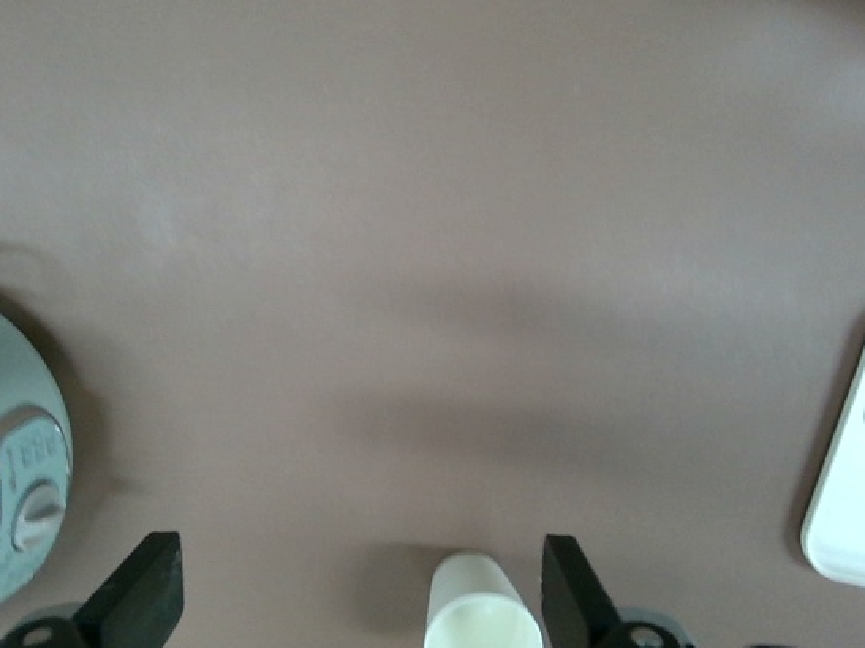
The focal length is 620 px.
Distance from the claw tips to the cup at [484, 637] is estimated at 27.7 cm.
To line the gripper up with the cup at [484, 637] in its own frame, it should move 6.5 cm to the right and 15.4 cm down.
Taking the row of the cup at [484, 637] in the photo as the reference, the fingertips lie above it.
